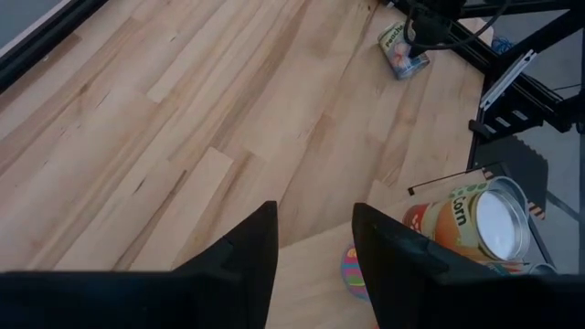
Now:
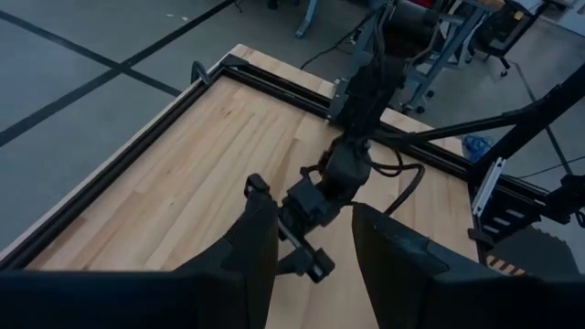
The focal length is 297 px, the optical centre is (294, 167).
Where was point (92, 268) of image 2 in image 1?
[93, 89]
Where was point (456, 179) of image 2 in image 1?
[474, 70]
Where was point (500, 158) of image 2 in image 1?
[531, 51]
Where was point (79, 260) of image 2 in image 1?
[78, 79]
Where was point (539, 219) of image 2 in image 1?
[541, 124]
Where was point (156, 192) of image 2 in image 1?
[156, 22]
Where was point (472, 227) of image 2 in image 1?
[474, 119]
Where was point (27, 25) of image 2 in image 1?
out of view
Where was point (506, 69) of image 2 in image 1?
out of view
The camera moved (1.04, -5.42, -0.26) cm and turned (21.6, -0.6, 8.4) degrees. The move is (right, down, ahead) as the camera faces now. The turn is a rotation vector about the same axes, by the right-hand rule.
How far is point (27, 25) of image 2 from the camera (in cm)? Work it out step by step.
Same point in image 1: out of view, so can't triangulate
Estimated depth ~ 205.0 cm
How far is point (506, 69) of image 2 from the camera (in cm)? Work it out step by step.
Same point in image 1: out of view, so can't triangulate
Estimated depth ~ 387.5 cm
